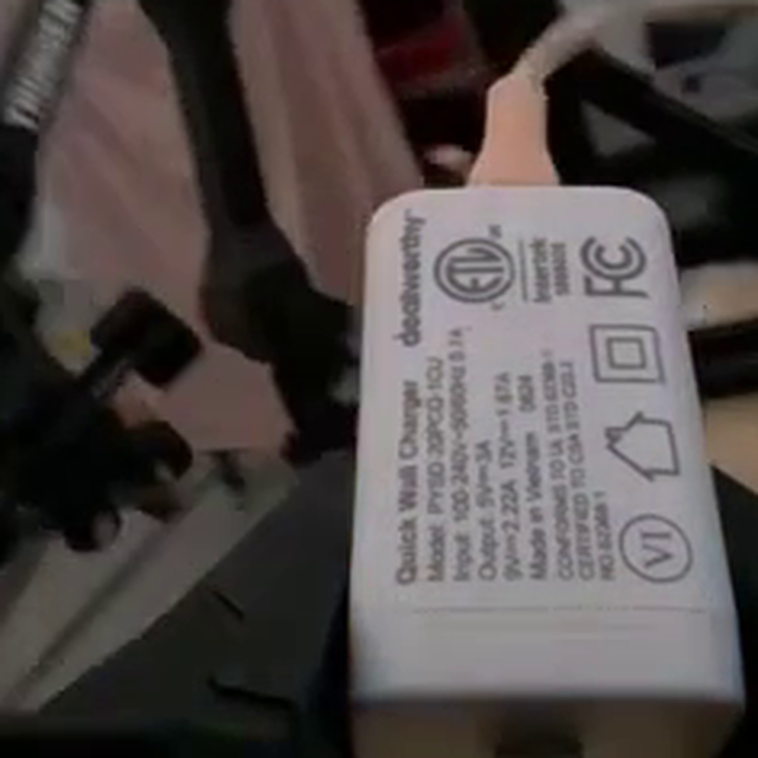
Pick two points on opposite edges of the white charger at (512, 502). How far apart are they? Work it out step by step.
Physical size ≈ 2.6 cm
Opposite edges: (358, 502), (714, 502)
Size in the image = 714 - 358 = 356 px
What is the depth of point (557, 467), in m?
0.08
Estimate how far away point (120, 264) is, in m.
2.68
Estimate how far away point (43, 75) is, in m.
0.55
